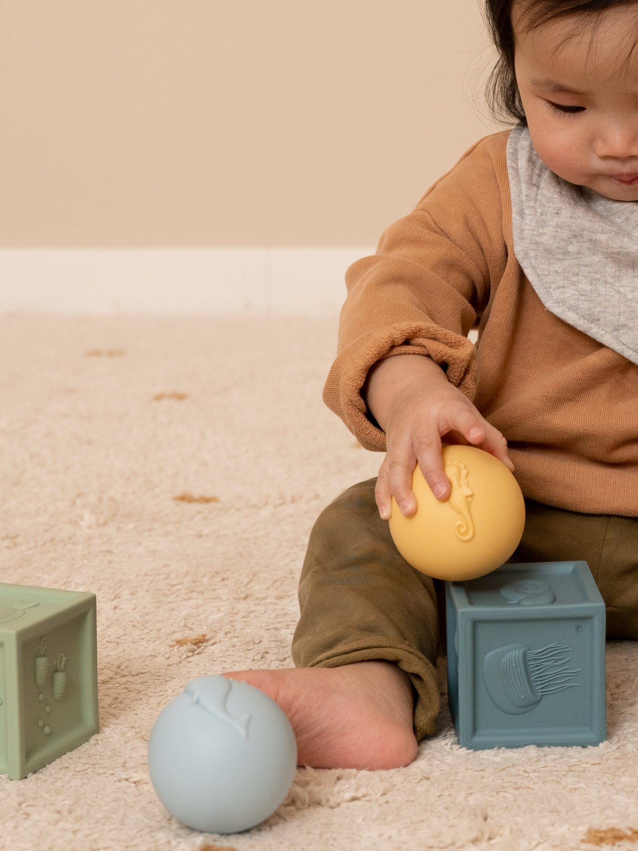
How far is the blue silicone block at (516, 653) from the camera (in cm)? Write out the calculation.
Edges: (523, 562), (523, 746)
Actual span ~ 10.0 cm
Span in the image = 746 - 562 = 184 px
Focal length ~ 1340 px
Distance = focal length * actual span / span in the image = 1340 * 10.0 / 184 = 72.8 cm
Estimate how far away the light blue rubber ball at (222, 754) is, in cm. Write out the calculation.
Edges: (220, 675), (220, 833)
Actual span ~ 7.3 cm
Span in the image = 833 - 675 = 158 px
Distance = focal length * actual span / span in the image = 1340 * 7.3 / 158 = 61.9 cm
